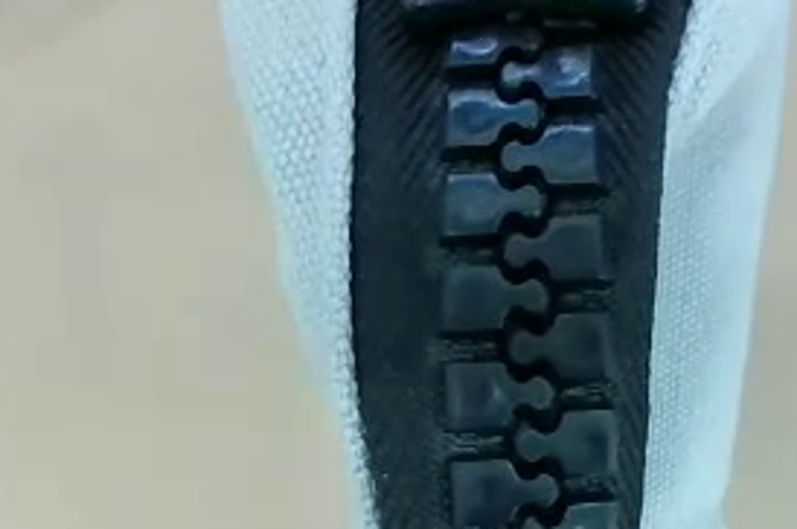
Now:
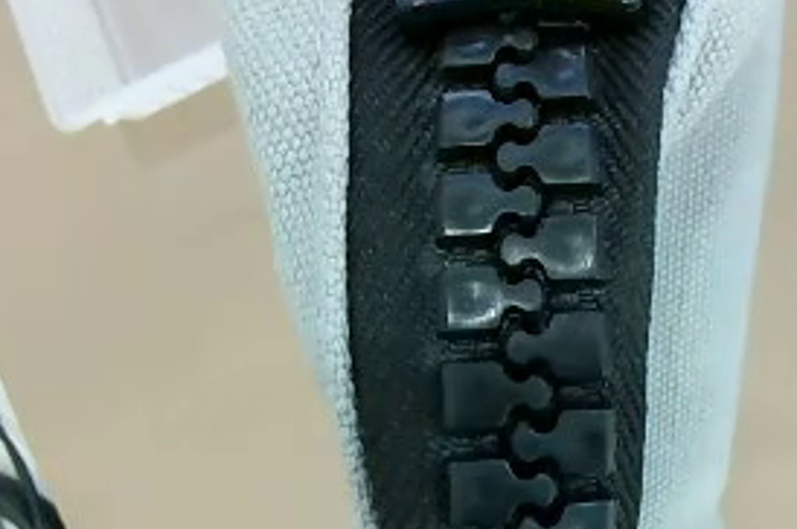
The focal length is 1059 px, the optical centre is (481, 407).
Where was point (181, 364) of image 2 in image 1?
out of view
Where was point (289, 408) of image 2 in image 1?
[36, 457]
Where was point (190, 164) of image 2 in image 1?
out of view
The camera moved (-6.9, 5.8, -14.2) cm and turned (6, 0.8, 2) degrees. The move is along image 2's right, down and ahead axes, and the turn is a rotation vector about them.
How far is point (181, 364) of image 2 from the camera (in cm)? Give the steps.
In image 1: out of view, so can't triangulate
Depth: about 47.7 cm
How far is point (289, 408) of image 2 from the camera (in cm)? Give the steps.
In image 1: (36, 457)
Lens distortion: too large to triangulate
Depth: about 47.7 cm
